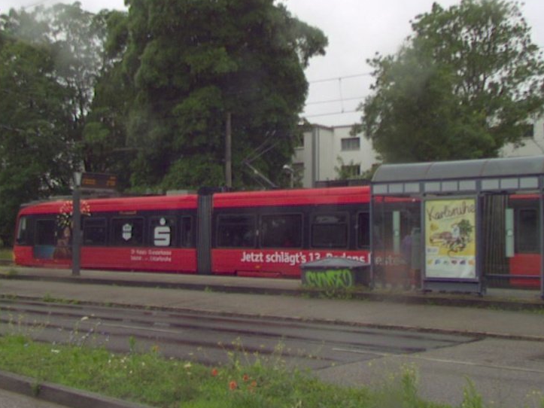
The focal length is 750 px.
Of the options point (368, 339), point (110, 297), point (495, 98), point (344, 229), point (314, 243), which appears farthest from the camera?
point (495, 98)

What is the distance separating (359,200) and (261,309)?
29.5 feet

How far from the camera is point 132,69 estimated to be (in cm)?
4255

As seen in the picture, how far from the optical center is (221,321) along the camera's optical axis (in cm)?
1546

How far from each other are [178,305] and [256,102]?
27.5m

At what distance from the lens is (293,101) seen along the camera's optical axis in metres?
47.9

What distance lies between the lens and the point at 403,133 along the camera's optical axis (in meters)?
48.0

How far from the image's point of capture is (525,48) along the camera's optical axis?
57.7m

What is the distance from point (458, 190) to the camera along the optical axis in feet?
56.3

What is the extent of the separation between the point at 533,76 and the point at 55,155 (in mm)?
39937

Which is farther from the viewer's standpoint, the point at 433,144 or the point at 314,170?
the point at 314,170

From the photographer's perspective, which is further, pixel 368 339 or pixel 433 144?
pixel 433 144

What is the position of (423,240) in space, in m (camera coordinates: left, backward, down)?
(-3.44, -17.55, 0.81)

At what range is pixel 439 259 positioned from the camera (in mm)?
17314

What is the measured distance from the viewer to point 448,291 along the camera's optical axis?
17.2 metres

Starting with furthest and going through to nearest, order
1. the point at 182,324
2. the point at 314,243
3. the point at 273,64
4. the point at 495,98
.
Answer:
the point at 495,98 → the point at 273,64 → the point at 314,243 → the point at 182,324

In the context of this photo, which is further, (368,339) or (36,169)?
(36,169)

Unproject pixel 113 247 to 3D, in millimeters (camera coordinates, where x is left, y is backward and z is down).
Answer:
(6800, -31613, 1790)

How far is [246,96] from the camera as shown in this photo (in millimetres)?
42489

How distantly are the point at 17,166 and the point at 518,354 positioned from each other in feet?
135

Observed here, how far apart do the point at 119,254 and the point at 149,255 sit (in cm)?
178

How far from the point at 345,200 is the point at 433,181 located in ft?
26.1

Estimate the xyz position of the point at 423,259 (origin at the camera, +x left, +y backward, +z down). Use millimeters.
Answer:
(-3412, -17437, 1226)
